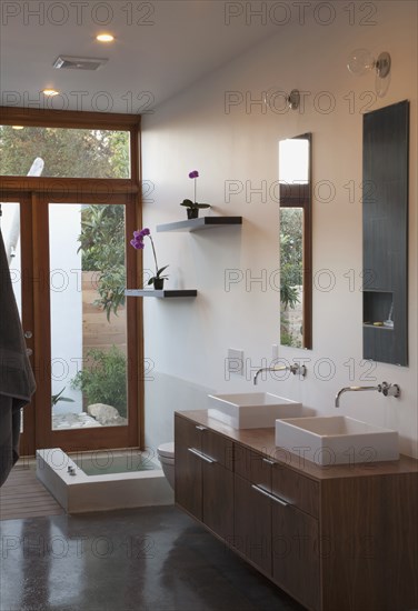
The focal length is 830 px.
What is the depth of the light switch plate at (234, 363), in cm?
516.4
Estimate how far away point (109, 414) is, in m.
6.965
